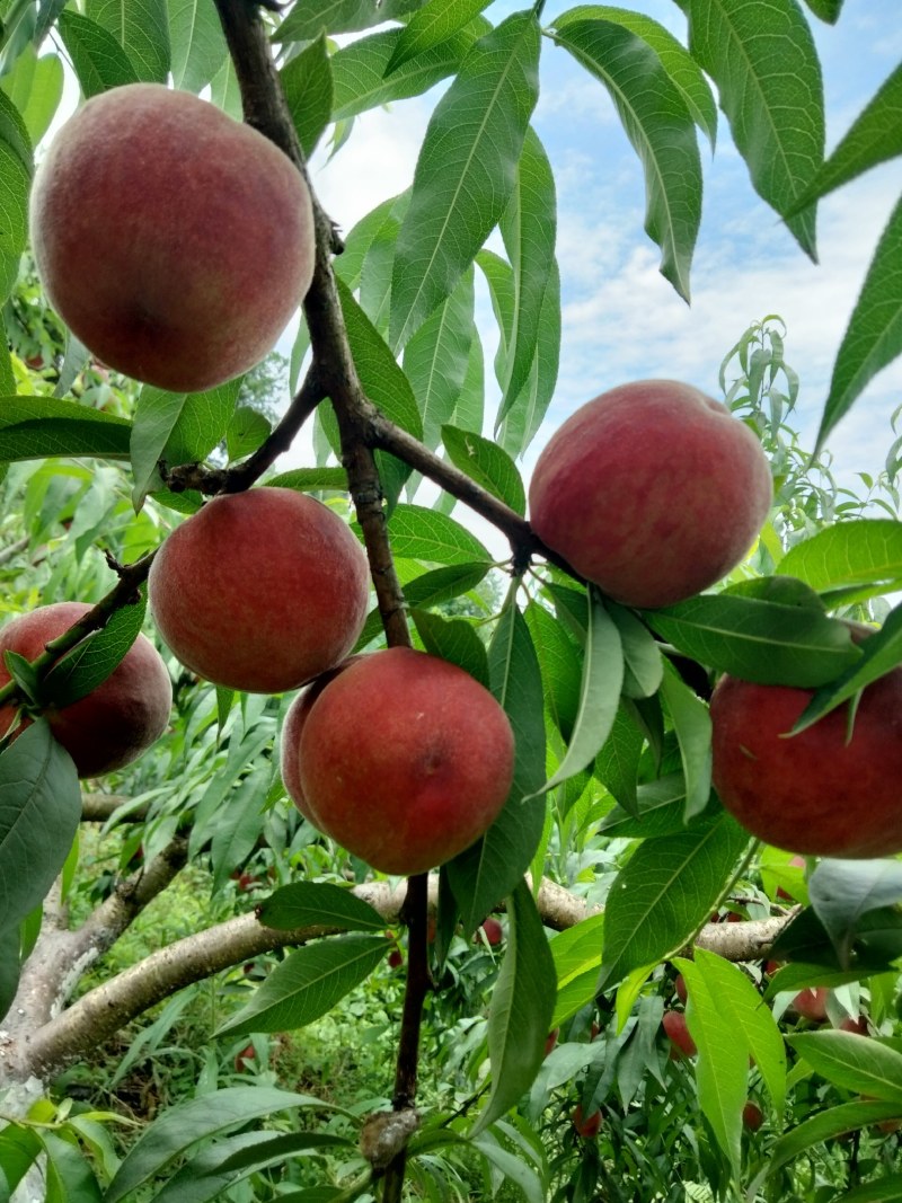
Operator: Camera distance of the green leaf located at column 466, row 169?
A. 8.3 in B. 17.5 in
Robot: B.
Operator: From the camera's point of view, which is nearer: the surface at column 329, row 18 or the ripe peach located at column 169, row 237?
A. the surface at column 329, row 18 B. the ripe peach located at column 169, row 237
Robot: B.
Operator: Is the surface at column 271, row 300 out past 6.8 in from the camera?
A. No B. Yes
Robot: B.
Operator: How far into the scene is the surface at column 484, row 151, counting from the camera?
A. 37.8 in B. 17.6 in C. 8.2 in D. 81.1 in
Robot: B.
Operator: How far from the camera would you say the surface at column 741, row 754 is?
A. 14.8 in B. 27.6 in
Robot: A.
